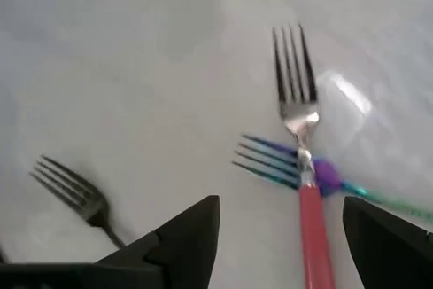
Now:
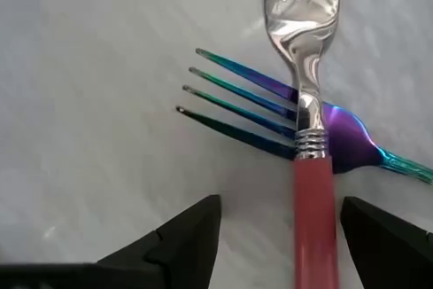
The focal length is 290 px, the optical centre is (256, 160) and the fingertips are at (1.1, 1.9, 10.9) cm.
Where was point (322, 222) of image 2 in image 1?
[318, 229]
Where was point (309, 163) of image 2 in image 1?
[306, 187]
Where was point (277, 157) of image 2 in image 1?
[289, 185]
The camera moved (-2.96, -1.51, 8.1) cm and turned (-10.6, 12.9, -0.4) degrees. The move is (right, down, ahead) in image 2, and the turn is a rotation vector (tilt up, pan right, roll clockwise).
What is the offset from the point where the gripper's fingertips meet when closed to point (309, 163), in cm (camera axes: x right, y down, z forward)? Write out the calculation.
Same point in image 1: (306, 187)
Lens distortion: small
Without the rotation = (306, 187) rotated by (10.6, -12.9, 0.4) degrees = (240, 133)
Shift in x = 240 − 309 = -69 px
Pixels from centre = 240 − 256 = -16 px
Depth = (focal length × move right − pixels from centre × move ahead) ÷ shift = (290 × (-2.96) − (-16) × 8.1) ÷ (-69) = (-858.4 − (-129.6)) ÷ (-69) = -728.8 ÷ (-69) = 10.6 cm
Right of the camera = (x − centre x) × depth ÷ focal length = (309 − 256) × 10.6 ÷ 290 = 1.9 cm
Down from the camera = (y − centre y) × depth ÷ focal length = (163 − 160) × 10.6 ÷ 290 = 0.1 cm
From the fingertips = (right, down, depth) − fingertips = (1.9, 0.1, 10.6) − (1.1, 1.9, 10.9) = (0.8, -1.8, -0.3) cm
Between the fingers? maybe
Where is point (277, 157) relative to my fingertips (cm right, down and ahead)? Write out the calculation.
Same point in image 1: (289, 185)
Lens distortion: small
Without the rotation = (289, 185) rotated by (10.6, -12.9, 0.4) degrees = (223, 131)
Shift in x = 223 − 277 = -54 px
Pixels from centre = 223 − 256 = -33 px
Depth = (focal length × move right − pixels from centre × move ahead) ÷ shift = (290 × (-2.96) − (-33) × 8.1) ÷ (-54) = (-858.4 − (-267.3)) ÷ (-54) = -591.1 ÷ (-54) = 10.9 cm
Right of the camera = (x − centre x) × depth ÷ focal length = (277 − 256) × 10.9 ÷ 290 = 0.8 cm
Down from the camera = (y − centre y) × depth ÷ focal length = (157 − 160) × 10.9 ÷ 290 = -0.1 cm
From the fingertips = (right, down, depth) − fingertips = (0.8, -0.1, 10.9) − (1.1, 1.9, 10.9) = (-0.3, -2.0, 0.0) cm
Between the fingers? no
